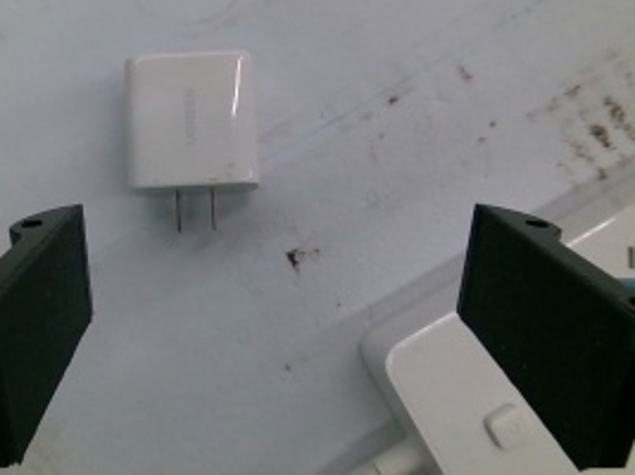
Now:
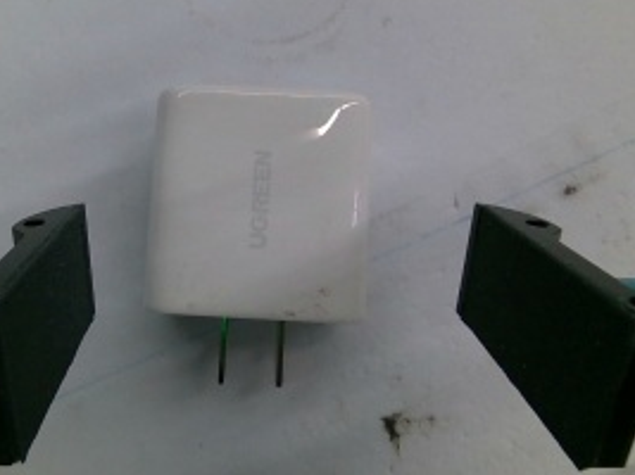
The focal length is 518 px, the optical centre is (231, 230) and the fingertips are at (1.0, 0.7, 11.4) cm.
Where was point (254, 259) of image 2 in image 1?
[189, 151]
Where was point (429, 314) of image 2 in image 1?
[311, 186]
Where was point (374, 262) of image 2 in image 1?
[272, 157]
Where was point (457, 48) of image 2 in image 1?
[315, 16]
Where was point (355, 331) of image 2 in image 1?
[264, 200]
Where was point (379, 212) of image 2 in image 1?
[272, 126]
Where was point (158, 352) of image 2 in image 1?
[141, 228]
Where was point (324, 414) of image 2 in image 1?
[250, 255]
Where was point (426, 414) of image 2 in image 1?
[313, 248]
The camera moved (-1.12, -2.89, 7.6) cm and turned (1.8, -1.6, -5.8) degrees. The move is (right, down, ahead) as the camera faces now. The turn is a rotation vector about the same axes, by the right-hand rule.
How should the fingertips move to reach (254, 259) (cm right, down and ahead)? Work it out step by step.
In image 1: (189, 151)
Lens distortion: small
Corrected for the turn = (189, 151) rotated by (-1.8, 1.6, 5.8) degrees = (211, 165)
Parallax in y = 165 - 259 = -94 px
Pixels from centre = 165 - 230 = -65 px
Depth = (focal length * move down - pixels from centre * move ahead) / parallax = (518 * (-2.89) - (-65) * 7.6) / (-94) = (-1497.02 - (-494)) / (-94) = -1003.02 / (-94) = 10.7 cm
Right of the camera = (x - centre x) * depth / focal length = (254 - 231) * 10.7 / 518 = 0.5 cm
Down from the camera = (y - centre y) * depth / focal length = (259 - 230) * 10.7 / 518 = 0.6 cm
From the fingertips = (right, down, depth) - fingertips = (0.5, 0.6, 10.7) - (1.0, 0.7, 11.4) = (-0.5, -0.1, -0.7) cm
If I closed now, would that point be between the fingertips? yes
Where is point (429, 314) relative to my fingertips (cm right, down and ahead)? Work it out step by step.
In image 1: (311, 186)
Lens distortion: small
Corrected for the turn = (311, 186) rotated by (-1.8, 1.6, 5.8) degrees = (329, 211)
Parallax in y = 211 - 314 = -103 px
Pixels from centre = 211 - 230 = -19 px
Depth = (focal length * move down - pixels from centre * move ahead) / parallax = (518 * (-2.89) - (-19) * 7.6) / (-103) = (-1497.02 - (-144.4)) / (-103) = -1352.62 / (-103) = 13.1 cm
Right of the camera = (x - centre x) * depth / focal length = (429 - 231) * 13.1 / 518 = 5.0 cm
Down from the camera = (y - centre y) * depth / focal length = (314 - 230) * 13.1 / 518 = 2.1 cm
From the fingertips = (right, down, depth) - fingertips = (5.0, 2.1, 13.1) - (1.0, 0.7, 11.4) = (4.0, 1.4, 1.7) cm
If I closed now, would that point be between the fingertips? no
